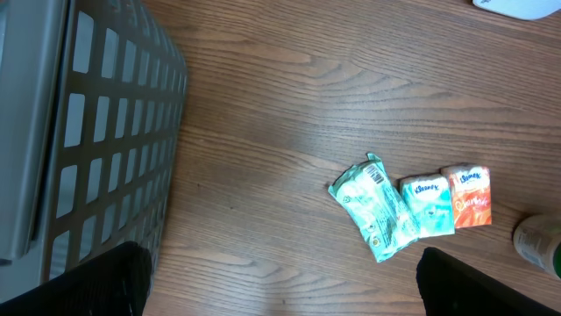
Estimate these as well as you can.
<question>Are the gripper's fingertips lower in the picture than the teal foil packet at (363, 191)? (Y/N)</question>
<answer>Y</answer>
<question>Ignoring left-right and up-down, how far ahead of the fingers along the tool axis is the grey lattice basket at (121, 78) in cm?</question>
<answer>10.5</answer>
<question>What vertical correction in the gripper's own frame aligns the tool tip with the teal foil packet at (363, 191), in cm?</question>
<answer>down by 12.2</answer>
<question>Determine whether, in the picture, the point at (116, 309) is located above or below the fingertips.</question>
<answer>below</answer>
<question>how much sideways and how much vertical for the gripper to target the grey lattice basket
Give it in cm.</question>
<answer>left by 9.7, up by 4.0</answer>
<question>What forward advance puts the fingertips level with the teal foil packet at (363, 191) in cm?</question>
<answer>23.3</answer>
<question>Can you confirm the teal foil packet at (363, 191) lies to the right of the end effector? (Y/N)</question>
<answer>Y</answer>
